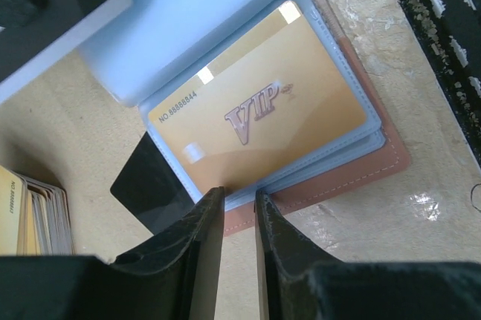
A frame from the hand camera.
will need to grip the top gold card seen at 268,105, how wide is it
5.4 cm
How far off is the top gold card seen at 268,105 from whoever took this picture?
13.0 cm
